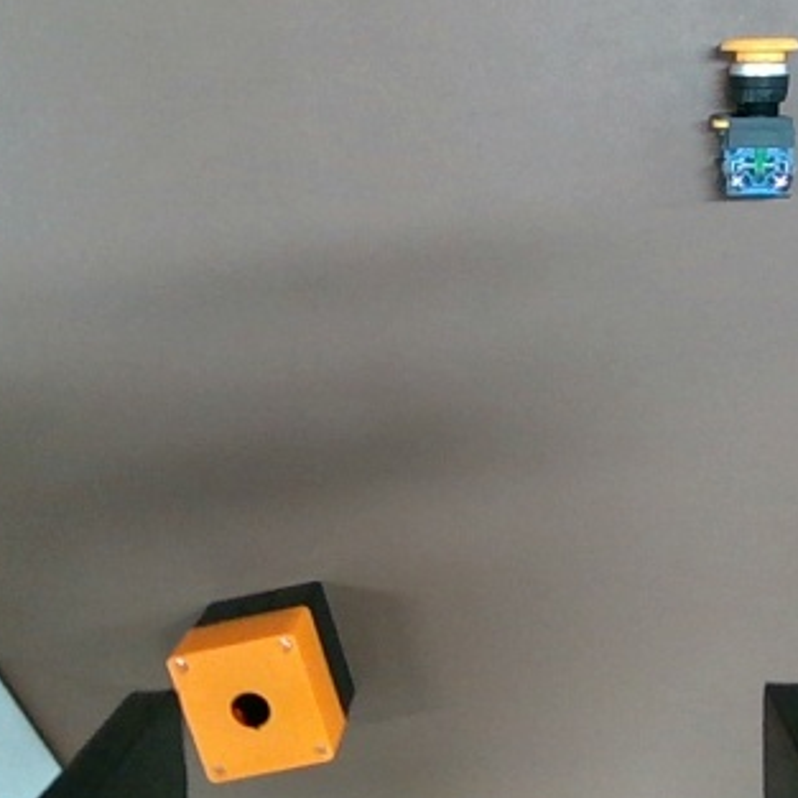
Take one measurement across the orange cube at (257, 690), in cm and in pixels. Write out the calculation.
Real span ~ 8.5 cm
Edges: (237, 618), (280, 770)
Span in pixels = sqrt((280 - 237)**2 + (770 - 618)**2) = 158 px
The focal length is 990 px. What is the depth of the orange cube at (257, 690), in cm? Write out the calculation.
Depth = focal length * real span / span in pixels = 990 * 8.5 / 158 = 53.3 cm
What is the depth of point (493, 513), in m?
0.565
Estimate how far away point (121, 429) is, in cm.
56.0
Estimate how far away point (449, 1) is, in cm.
50.3
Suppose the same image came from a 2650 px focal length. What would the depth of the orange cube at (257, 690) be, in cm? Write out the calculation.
Depth = focal length * real span / span in pixels = 2650 * 8.5 / 158 = 142.6 cm
